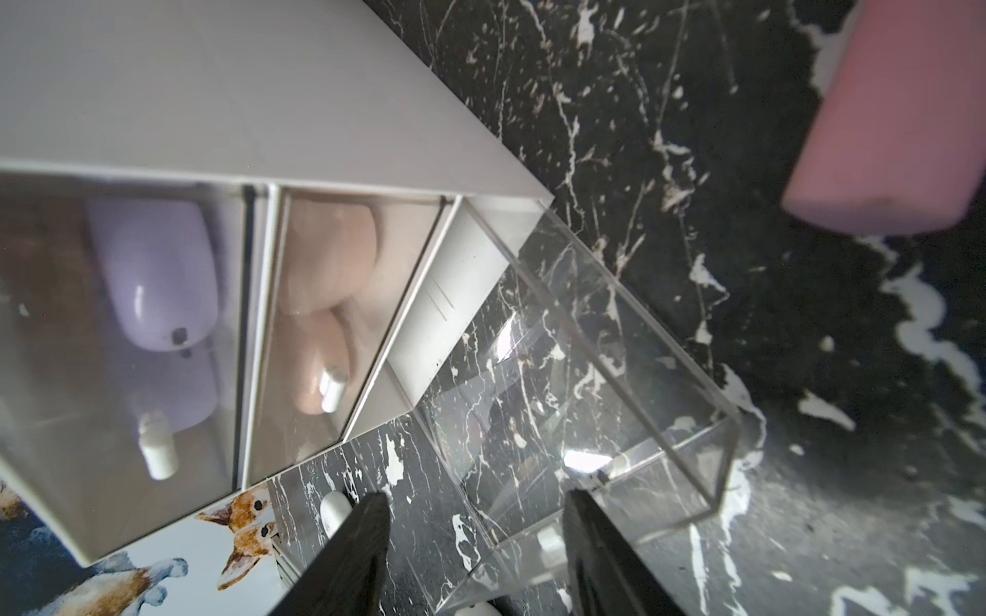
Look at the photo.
Question: If you want to line up with the lilac case at (x=162, y=300), is it a left or a right move?
Answer: left

Question: What's the camera depth reading for the lilac case at (x=162, y=300)? A rough figure will do.
Answer: 8 cm

